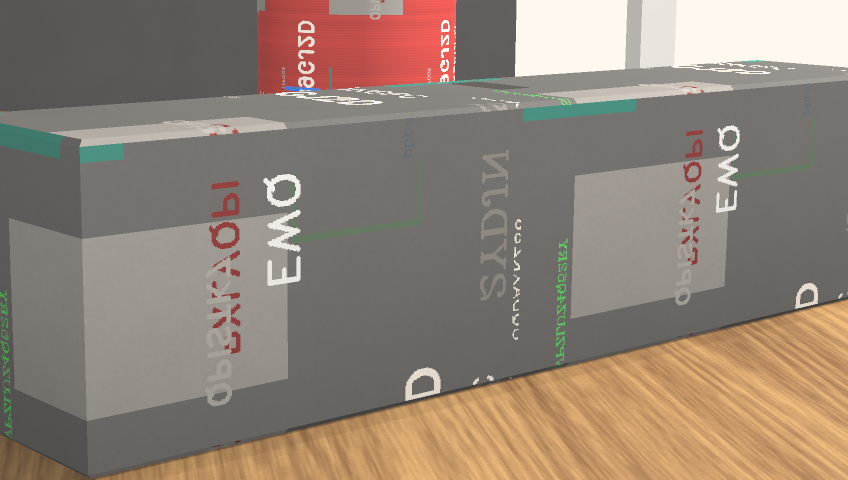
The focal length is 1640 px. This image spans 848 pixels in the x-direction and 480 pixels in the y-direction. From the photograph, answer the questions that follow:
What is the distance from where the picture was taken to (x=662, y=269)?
0.922 ft

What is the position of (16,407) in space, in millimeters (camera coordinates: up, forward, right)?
(-23, 223, -56)

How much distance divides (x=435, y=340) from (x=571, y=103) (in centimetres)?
4.5

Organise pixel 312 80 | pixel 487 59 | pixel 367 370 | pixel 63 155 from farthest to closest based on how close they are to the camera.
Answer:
pixel 487 59, pixel 312 80, pixel 367 370, pixel 63 155

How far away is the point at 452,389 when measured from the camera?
9.90 inches

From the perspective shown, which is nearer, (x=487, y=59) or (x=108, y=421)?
(x=108, y=421)

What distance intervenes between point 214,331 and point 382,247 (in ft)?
0.100

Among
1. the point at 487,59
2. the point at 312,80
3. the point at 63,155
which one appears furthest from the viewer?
the point at 487,59

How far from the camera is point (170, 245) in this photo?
8.39 inches

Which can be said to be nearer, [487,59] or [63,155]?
[63,155]

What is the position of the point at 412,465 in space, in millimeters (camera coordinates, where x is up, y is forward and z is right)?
(-30, 218, -2)

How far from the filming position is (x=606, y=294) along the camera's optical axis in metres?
0.272

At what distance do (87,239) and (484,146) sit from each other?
0.069 meters

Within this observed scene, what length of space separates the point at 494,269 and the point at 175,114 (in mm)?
56

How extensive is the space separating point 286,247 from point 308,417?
25mm

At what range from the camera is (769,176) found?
0.297 meters

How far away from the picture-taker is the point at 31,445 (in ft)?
0.725

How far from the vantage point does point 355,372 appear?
23.8 centimetres

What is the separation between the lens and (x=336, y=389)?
236 millimetres

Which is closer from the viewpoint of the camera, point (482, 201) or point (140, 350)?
point (140, 350)

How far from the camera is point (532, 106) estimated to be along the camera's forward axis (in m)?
0.254

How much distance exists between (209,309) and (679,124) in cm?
9.8

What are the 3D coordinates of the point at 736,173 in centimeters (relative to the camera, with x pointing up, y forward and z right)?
(1.2, 29.1, 5.6)
